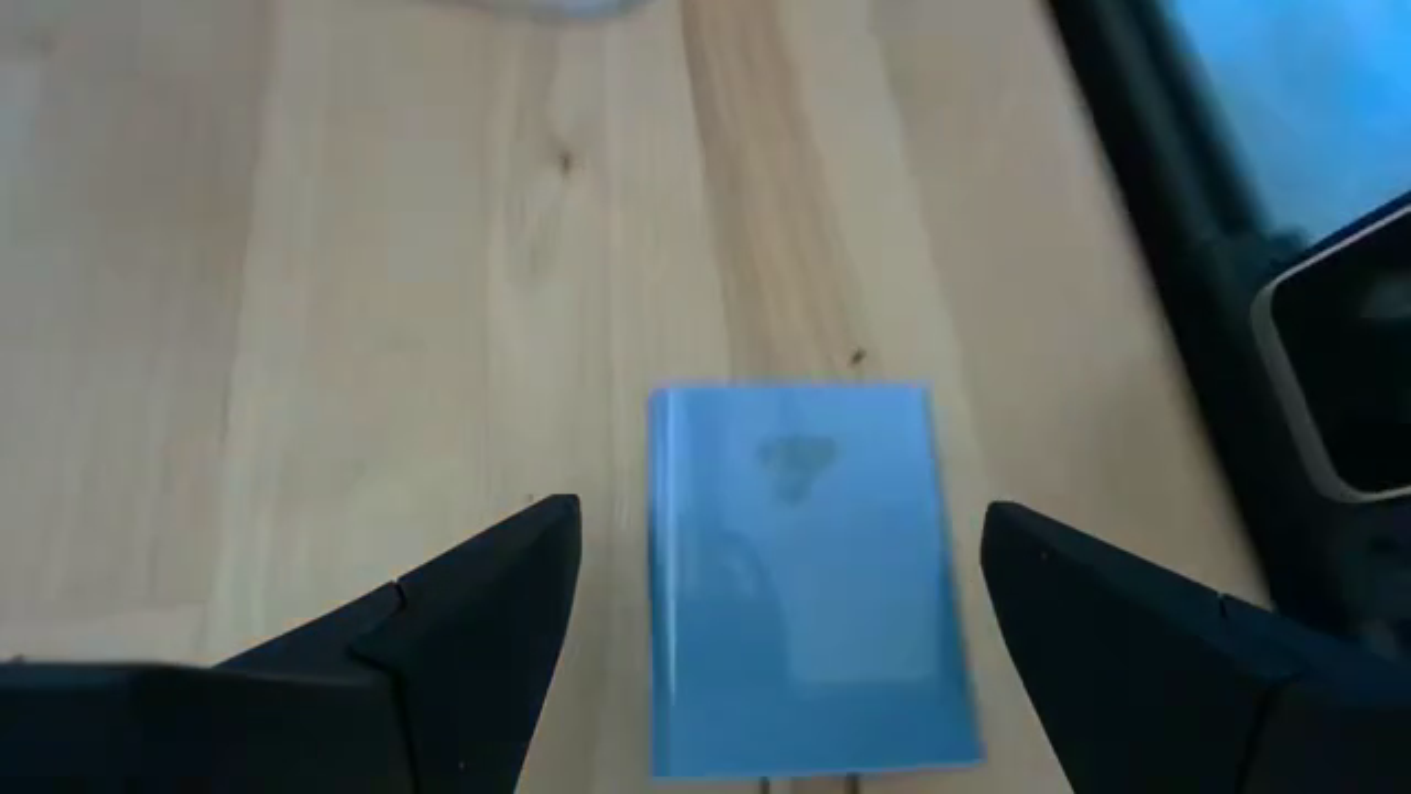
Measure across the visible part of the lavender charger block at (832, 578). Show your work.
True span ≈ 4.4 cm
Edges: (650, 584), (952, 575)
Span in the image = √((952 − 650)² + (584 − 575)²) = 302 px
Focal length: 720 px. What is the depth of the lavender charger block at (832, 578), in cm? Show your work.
Depth = focal length × true span ÷ span in the image = 720 × 4.4 ÷ 302 = 10.5 cm
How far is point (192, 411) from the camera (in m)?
0.134
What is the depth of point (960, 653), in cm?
10.2
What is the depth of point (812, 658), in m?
0.098
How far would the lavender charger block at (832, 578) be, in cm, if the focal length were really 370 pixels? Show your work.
Depth = focal length × true span ÷ span in the image = 370 × 4.4 ÷ 302 = 5.4 cm
